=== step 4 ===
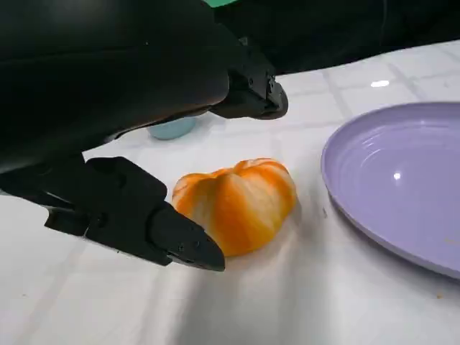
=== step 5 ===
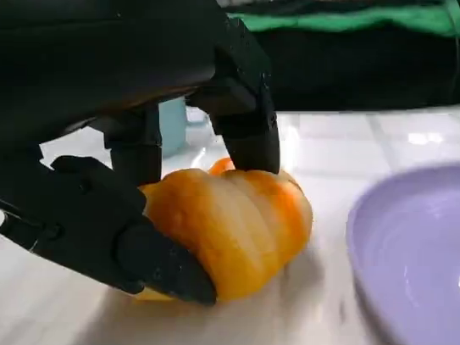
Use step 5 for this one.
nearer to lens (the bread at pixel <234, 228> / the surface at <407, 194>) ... the bread at pixel <234, 228>
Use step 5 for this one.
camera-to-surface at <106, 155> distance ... 33.2 cm
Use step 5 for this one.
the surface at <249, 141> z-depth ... 14.5 cm
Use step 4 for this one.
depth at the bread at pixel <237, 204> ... 19.1 cm
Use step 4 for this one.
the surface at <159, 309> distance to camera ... 18.8 cm
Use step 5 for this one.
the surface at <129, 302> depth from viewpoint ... 16.0 cm
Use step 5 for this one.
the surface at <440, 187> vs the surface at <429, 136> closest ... the surface at <440, 187>
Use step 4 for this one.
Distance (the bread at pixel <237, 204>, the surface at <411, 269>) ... 11.7 cm
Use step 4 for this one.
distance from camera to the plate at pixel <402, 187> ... 22.7 cm
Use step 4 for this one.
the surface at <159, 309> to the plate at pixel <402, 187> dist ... 20.7 cm
